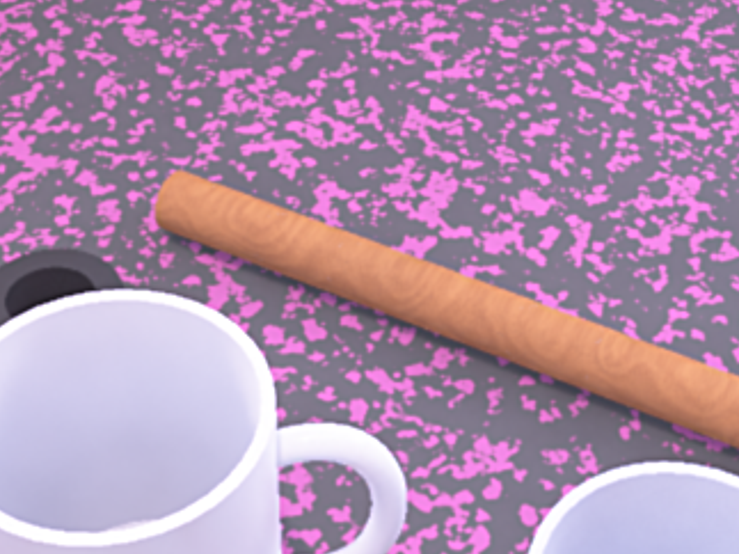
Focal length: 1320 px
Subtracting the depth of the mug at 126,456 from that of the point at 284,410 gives 6 centimetres.
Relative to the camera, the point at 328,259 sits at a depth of 51 centimetres.
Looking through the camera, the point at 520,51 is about 65 centimetres away.
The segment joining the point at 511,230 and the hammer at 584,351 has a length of 9 centimetres.
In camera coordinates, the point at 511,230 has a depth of 56 centimetres.
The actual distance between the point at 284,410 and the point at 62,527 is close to 9 centimetres.
